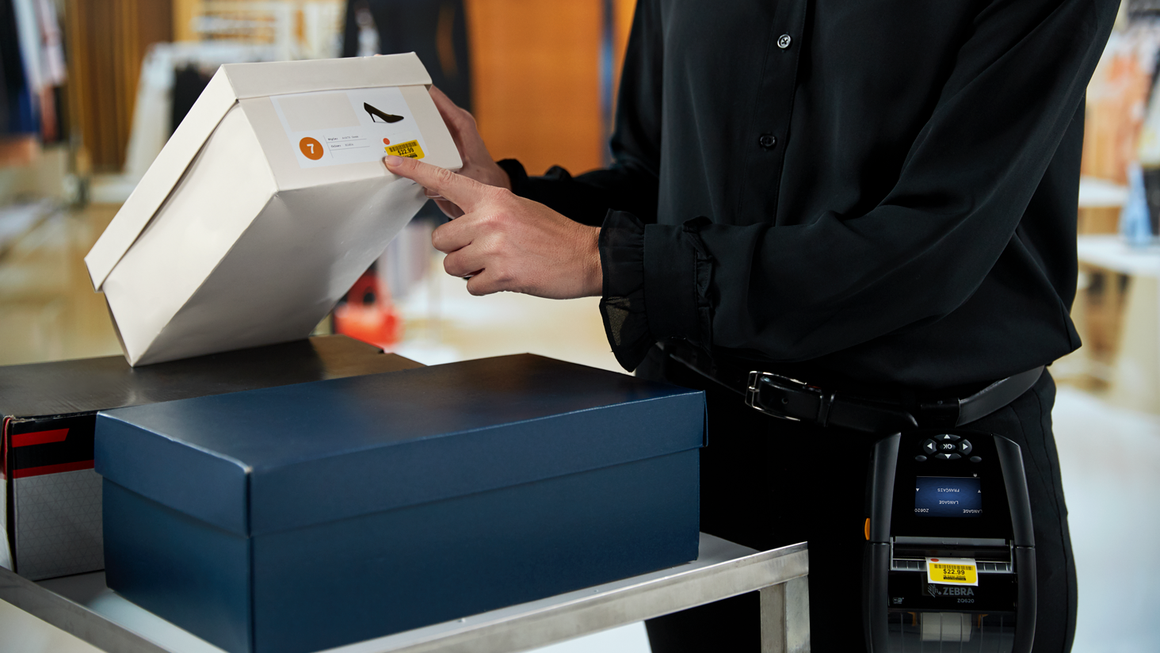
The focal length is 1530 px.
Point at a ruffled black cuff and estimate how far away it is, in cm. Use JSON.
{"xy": [624, 288], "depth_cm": 95.5}
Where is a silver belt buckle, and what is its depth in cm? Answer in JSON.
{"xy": [777, 384], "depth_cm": 104.3}
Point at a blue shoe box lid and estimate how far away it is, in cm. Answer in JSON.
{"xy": [387, 438], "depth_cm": 82.4}
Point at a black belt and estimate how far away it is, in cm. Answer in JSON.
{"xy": [861, 408], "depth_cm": 103.6}
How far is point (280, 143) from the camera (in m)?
0.93
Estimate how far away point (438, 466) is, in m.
0.83
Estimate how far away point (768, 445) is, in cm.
107.1
